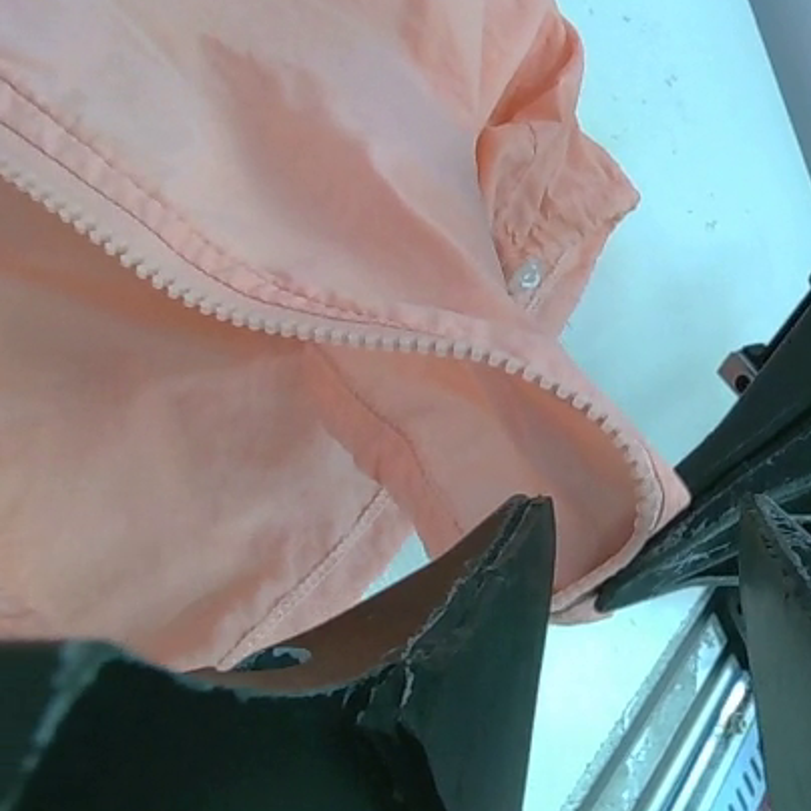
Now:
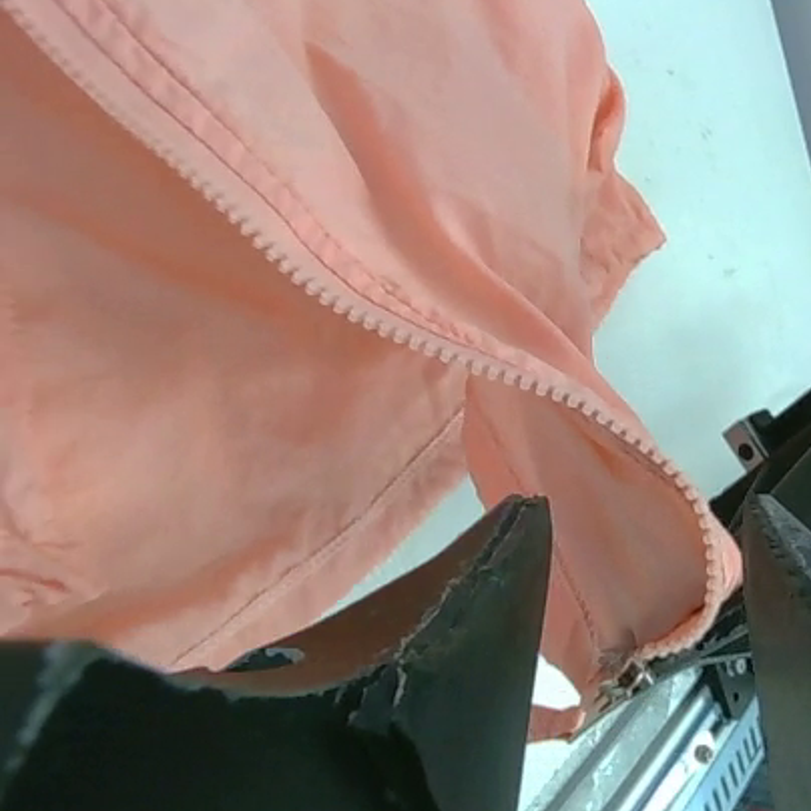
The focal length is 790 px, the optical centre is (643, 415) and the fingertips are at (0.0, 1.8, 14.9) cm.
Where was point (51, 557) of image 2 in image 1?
[5, 628]
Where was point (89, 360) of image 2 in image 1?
[26, 405]
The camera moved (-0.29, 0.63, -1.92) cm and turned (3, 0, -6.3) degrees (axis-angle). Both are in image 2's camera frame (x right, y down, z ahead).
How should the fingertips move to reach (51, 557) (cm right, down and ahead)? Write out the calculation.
Match in image 1: (5, 628)
Lens distortion: small
Corrected for the turn = (5, 628) rotated by (-3, 0, 6.3) degrees = (-26, 600)
Disparity in x = -26 − 51 = -77 px
Pixels from centre = -26 − 643 = -669 px
Depth = (focal length × move right − pixels from centre × move ahead) ÷ disparity = (790 × (-0.29) − (-669) × (-1.92)) ÷ (-77) = (-229.1 − 1284.48) ÷ (-77) = -1513.58 ÷ (-77) = 19.7 cm
Right of the camera ≈ -15.0 cm
Down from the camera ≈ 3.6 cm
Offset = (right, down, depth) − fingertips = (-15.0, 3.6, 19.7) − (0.0, 1.8, 14.9) = (-15.0, 1.8, 4.8) cm
Would the fingertips close on that exact spot? no
